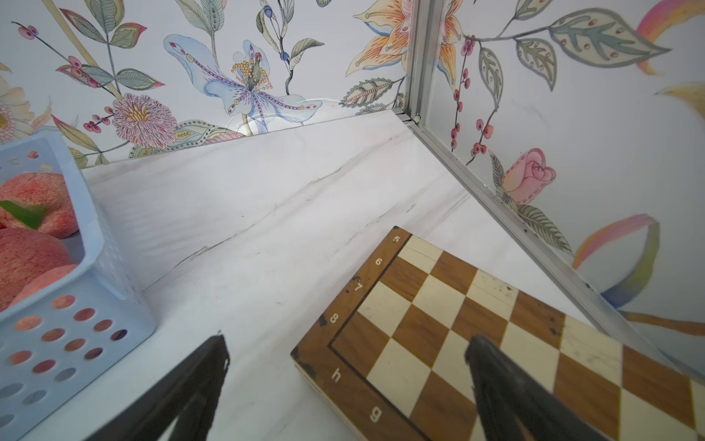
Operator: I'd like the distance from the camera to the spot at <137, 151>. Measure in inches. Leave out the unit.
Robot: 16.4
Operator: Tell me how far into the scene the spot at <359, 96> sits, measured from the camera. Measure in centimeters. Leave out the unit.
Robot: 46.3
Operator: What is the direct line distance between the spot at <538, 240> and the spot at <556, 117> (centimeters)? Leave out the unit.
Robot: 12.3
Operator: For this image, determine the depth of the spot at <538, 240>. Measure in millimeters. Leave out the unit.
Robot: 279
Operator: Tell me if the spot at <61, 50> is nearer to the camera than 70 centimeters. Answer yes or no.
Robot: yes
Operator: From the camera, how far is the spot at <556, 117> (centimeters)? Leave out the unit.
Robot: 24.4
